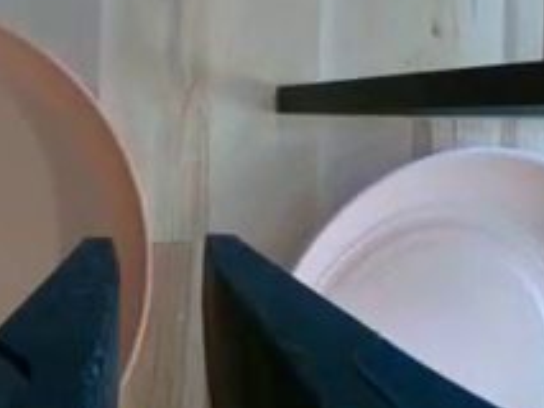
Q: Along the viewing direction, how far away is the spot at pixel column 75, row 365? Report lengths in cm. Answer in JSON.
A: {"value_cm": 6.9}
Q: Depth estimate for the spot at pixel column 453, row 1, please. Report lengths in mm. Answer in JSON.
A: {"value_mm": 366}
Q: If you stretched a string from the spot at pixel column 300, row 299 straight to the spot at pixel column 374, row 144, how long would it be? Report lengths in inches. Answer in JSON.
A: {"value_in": 10.7}
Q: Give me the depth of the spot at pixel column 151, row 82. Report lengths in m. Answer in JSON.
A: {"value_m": 0.309}
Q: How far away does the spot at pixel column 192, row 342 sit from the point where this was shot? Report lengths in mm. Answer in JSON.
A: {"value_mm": 329}
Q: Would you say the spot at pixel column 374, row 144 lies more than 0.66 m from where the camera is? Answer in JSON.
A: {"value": false}
